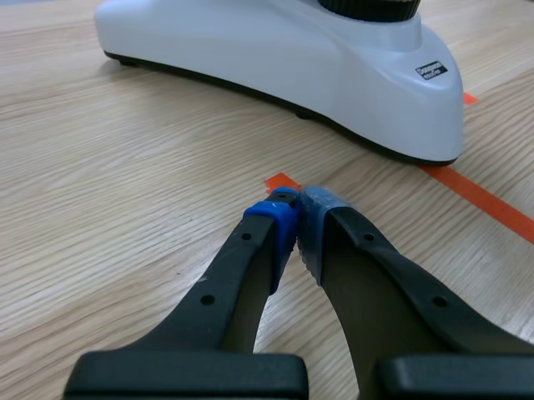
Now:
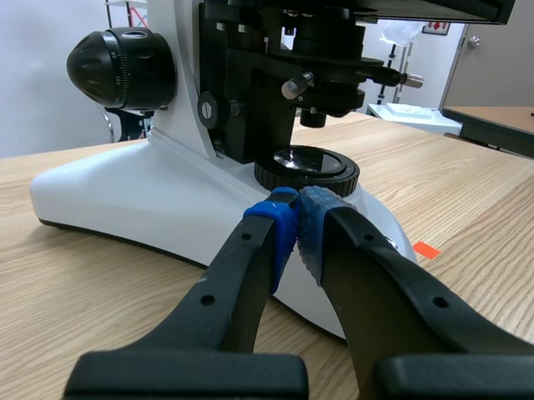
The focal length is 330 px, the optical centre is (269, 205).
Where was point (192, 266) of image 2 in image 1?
[249, 98]
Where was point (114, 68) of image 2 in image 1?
out of view
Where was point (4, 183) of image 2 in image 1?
[54, 24]
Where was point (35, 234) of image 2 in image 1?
[102, 69]
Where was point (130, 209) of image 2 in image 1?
[194, 37]
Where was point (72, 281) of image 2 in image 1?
[147, 104]
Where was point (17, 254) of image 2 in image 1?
[93, 83]
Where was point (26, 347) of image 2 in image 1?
[127, 146]
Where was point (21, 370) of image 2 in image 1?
[129, 159]
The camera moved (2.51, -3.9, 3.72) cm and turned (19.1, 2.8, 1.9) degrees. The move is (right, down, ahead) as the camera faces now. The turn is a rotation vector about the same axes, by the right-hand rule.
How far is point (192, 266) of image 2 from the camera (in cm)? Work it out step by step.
Same point in image 1: (249, 98)
Lens distortion: small
With the camera's turn undone = (249, 98) rotated by (-19.1, -2.8, -1.9) degrees = (232, 212)
Shift in y = 212 - 266 = -54 px
Pixels from centre = 212 - 205 = 7 px
Depth = (focal length * move down - pixels from centre * move ahead) / shift = (330 * (-3.9) - 7 * 3.72) / (-54) = (-1287 - 26.04) / (-54) = -1313.04 / (-54) = 24.3 cm
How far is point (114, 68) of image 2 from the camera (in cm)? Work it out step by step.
Same point in image 1: out of view, so can't triangulate
Estimated depth: about 20.1 cm
